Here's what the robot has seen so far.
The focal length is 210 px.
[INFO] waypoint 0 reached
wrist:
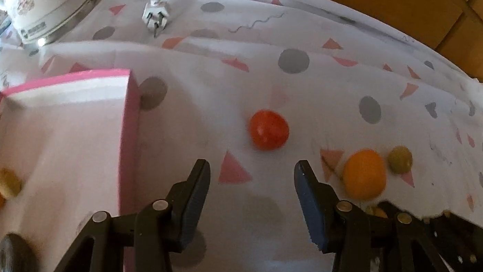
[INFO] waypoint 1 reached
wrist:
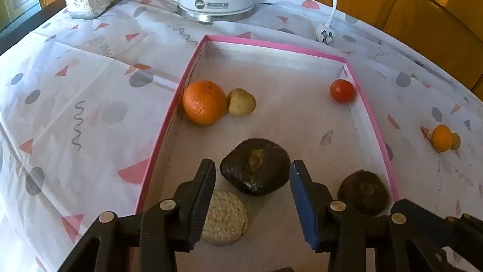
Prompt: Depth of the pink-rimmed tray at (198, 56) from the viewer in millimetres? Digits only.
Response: 223

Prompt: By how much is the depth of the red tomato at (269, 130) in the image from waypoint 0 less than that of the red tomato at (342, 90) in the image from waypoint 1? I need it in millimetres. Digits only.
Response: 69

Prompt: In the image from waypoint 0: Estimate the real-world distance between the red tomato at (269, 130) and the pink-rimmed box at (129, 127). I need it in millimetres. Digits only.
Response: 95

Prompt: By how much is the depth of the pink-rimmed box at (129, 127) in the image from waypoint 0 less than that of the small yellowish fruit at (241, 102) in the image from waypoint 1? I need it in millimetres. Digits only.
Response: 60

